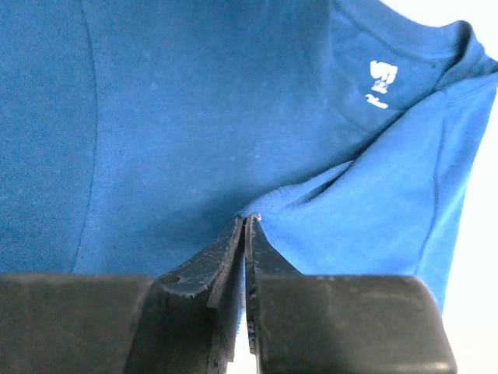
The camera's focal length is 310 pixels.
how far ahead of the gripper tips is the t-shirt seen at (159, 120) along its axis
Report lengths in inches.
1.8 in

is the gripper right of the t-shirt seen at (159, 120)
Yes

